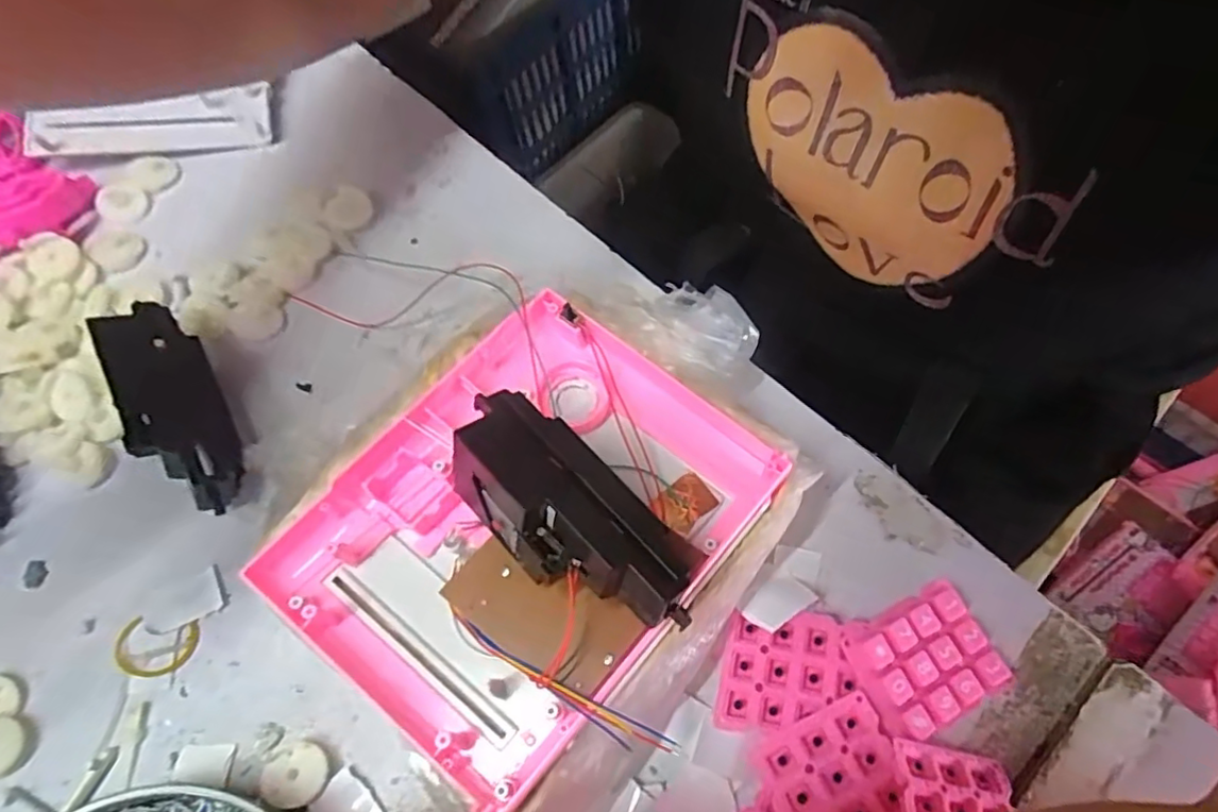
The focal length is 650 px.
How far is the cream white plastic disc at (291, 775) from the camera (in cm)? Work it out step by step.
Endpoints: (260, 774), (331, 774)
Physical size ≈ 2.7 cm
Size in pixels = 331 − 260 = 71 px
Distance from the camera = focal length × physical size ÷ size in pixels = 650 × 2.7 ÷ 71 = 24.7 cm
